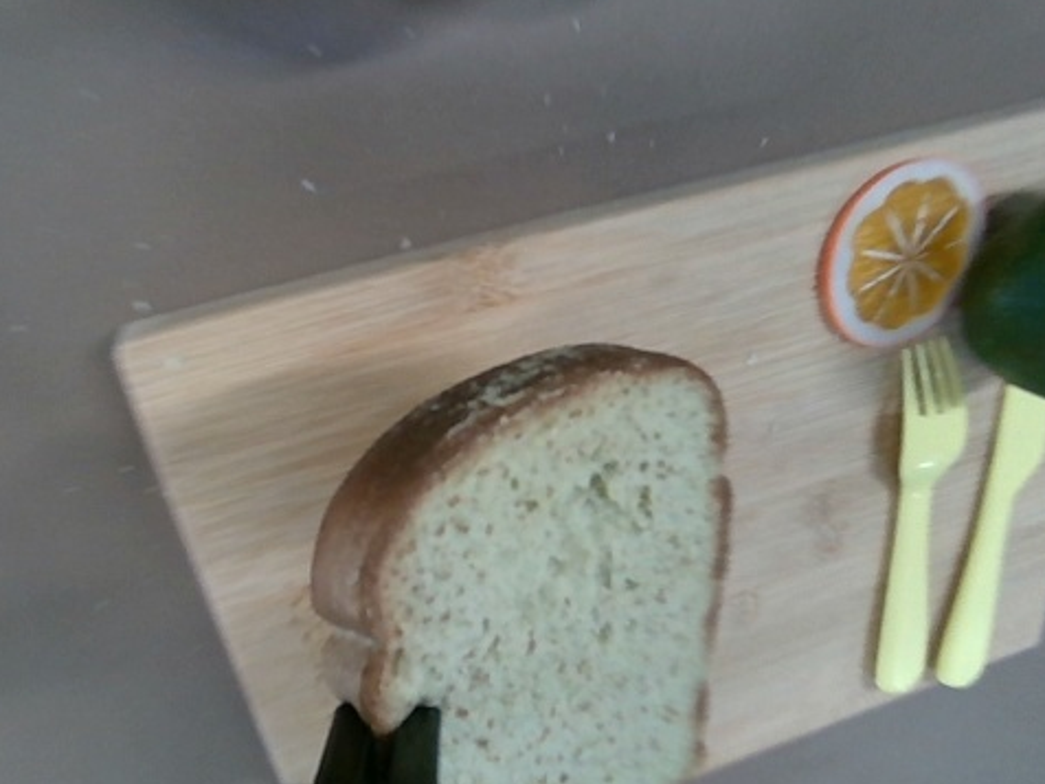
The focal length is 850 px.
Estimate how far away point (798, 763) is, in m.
0.384
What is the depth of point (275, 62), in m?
0.209
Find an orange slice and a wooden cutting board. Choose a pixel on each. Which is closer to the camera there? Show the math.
Orange slice: pixel (903, 242), depth ≈ 25.9 cm
Wooden cutting board: pixel (257, 392), depth ≈ 22.9 cm
Depths: 22.9 < 25.9
Closer: wooden cutting board
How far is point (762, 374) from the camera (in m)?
0.271
